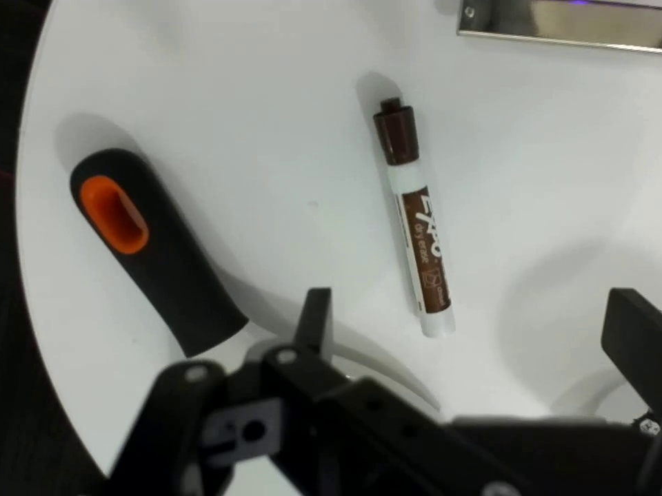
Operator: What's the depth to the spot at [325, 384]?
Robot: It's roughly 10.1 cm from the lens.
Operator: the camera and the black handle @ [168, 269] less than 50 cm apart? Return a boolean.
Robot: true
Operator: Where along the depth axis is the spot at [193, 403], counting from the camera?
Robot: I'd say 10.0 cm.
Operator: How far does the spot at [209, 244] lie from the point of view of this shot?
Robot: Depth: 26.5 cm.
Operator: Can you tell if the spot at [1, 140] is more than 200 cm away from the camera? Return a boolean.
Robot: false
